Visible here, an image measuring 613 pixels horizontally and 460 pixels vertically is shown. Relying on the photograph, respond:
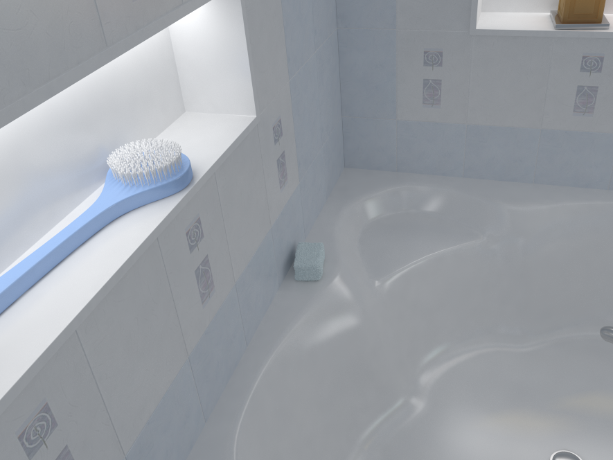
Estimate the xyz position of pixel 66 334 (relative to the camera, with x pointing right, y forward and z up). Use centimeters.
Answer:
(-36, 94, -16)

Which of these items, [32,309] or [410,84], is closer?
[32,309]

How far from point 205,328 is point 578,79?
1.44 meters

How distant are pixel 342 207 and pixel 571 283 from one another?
851mm

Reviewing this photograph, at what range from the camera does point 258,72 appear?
60.0 inches

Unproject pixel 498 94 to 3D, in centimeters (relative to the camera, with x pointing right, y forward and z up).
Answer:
(66, 208, 46)

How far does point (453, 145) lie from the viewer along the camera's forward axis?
224 centimetres

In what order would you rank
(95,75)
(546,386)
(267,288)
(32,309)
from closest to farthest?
1. (32,309)
2. (95,75)
3. (267,288)
4. (546,386)

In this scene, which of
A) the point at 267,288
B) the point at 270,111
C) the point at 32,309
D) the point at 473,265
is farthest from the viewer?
the point at 473,265

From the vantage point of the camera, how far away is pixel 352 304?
1.86m

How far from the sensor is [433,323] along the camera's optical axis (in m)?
2.11

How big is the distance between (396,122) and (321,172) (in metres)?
0.37

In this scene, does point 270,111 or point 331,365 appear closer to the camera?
point 270,111

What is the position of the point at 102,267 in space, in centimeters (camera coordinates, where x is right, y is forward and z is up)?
(-35, 105, -6)

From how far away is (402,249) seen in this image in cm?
210

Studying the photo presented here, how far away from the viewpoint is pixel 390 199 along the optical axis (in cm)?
229

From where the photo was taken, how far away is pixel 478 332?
2.16 metres

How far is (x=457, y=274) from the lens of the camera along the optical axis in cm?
211

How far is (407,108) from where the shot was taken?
2.21 meters

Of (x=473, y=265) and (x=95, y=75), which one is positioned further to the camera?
(x=473, y=265)

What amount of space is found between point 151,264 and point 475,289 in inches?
52.4

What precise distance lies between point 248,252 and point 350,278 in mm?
436

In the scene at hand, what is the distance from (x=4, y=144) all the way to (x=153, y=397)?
0.54 meters
